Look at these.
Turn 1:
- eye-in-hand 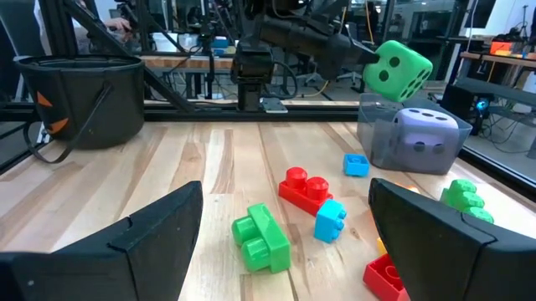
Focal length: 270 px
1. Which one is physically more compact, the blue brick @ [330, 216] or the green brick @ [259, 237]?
the blue brick
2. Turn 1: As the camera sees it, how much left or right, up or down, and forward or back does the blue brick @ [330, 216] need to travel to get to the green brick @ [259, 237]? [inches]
left by 2.8 in, down by 0.5 in, back by 0.9 in
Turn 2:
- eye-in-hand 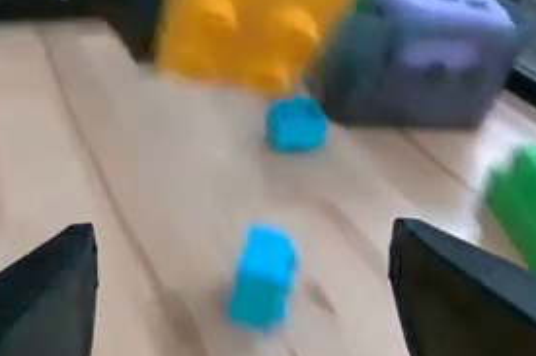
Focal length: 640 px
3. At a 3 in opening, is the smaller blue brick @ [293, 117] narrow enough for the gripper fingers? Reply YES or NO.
YES
